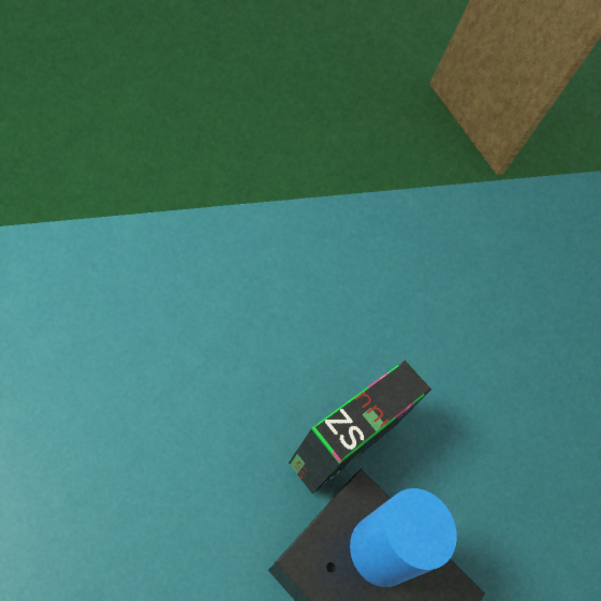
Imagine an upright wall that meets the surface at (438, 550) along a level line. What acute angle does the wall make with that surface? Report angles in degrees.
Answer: 90°
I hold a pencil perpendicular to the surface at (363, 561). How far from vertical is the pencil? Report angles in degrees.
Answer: 90°
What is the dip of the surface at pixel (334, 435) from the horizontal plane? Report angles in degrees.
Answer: 0°
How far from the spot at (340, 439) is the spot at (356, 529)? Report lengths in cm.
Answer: 4 centimeters
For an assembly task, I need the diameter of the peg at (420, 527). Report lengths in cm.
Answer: 3 centimeters
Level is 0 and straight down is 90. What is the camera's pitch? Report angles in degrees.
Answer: 52°
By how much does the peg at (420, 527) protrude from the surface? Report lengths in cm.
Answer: 4 centimeters
